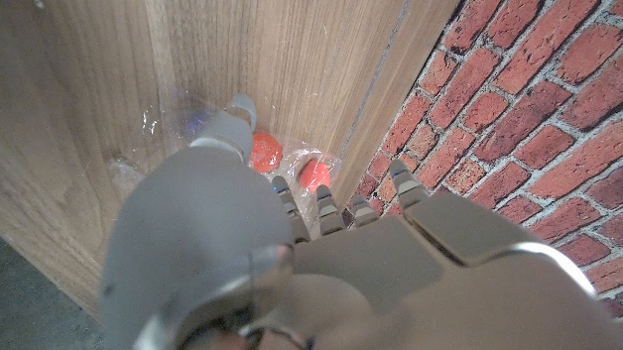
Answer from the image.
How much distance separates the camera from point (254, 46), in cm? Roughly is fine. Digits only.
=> 20
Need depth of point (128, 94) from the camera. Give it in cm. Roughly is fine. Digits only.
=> 15
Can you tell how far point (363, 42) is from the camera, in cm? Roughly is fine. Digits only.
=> 32
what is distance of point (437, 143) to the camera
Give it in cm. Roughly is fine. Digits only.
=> 63
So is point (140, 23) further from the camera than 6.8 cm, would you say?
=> Yes
